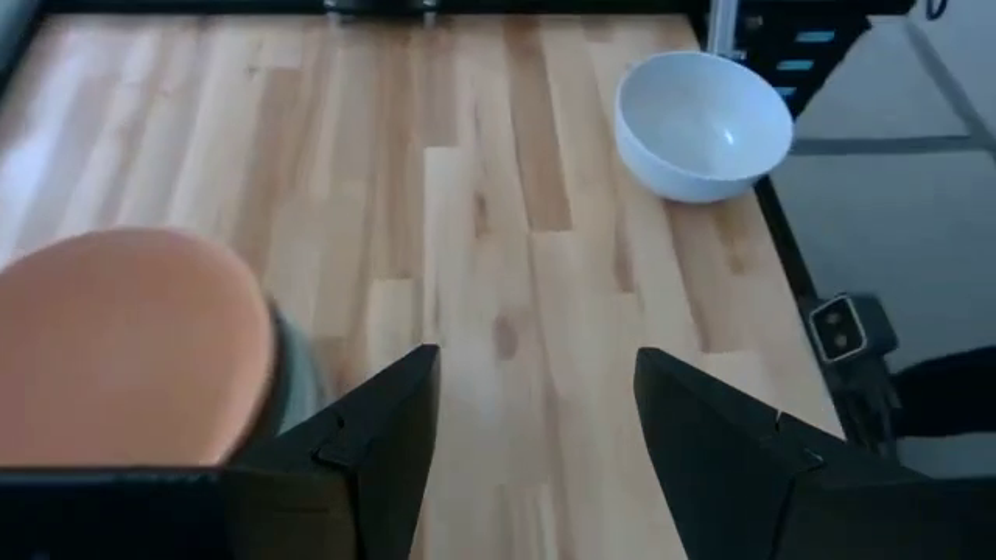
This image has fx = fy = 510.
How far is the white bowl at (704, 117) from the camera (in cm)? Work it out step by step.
True span ~ 15.1 cm
Edges: (615, 126), (792, 126)
Span in pixels = 792 - 615 = 177 px
Depth = focal length * true span / span in pixels = 510 * 15.1 / 177 = 43.5 cm
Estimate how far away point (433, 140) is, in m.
0.49
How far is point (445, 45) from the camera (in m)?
0.55
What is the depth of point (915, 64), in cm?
187.5
